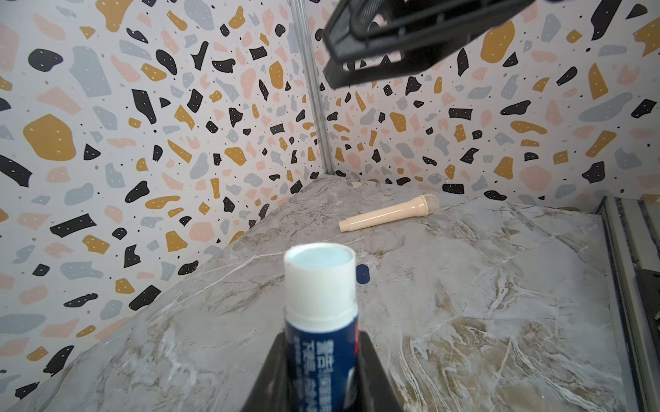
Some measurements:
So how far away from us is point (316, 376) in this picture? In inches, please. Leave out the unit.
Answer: 2.6
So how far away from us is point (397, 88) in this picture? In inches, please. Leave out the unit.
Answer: 25.0
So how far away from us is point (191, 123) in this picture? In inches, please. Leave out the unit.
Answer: 20.7
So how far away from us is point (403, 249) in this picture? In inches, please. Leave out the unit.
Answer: 18.9
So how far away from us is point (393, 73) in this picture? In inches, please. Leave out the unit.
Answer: 7.0
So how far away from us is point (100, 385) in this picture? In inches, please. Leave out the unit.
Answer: 14.9
